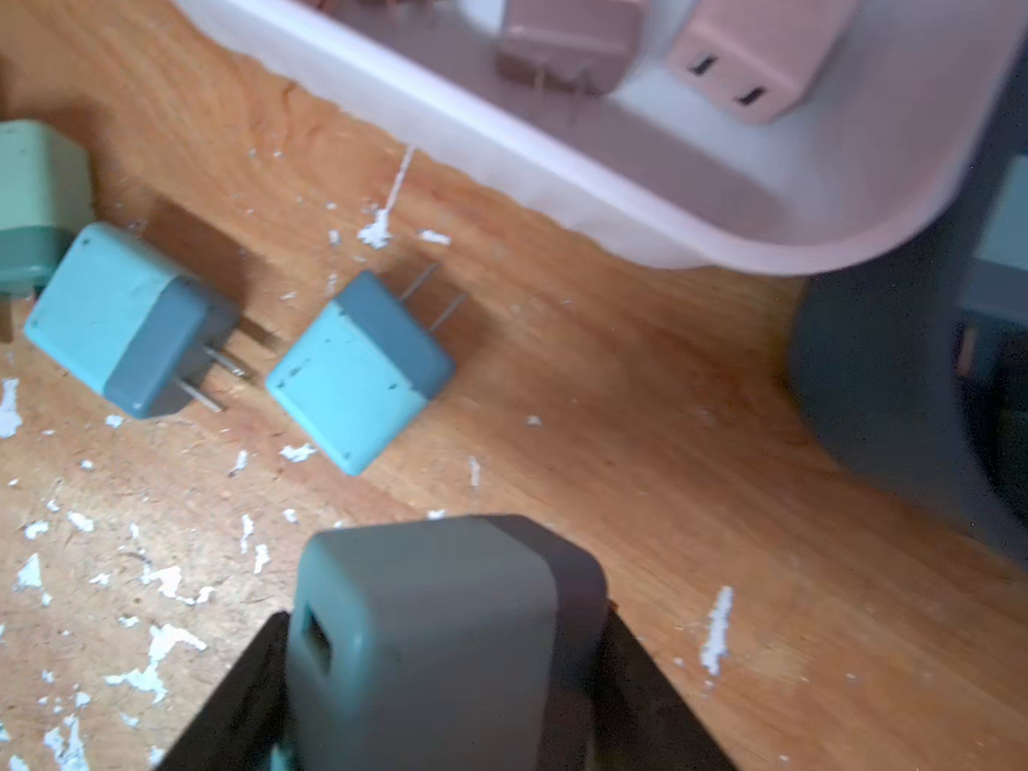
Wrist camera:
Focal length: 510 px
From the camera's view, is the claim 'the light blue plug at (363, 369) is not right of the dusty pink plug at (574, 15)' mistaken?
A. no
B. yes
Answer: A
Poking the dusty pink plug at (574, 15) so it drifts toward the light blue plug at (363, 369): right or left side, as the camera sees it?
A. right
B. left
Answer: A
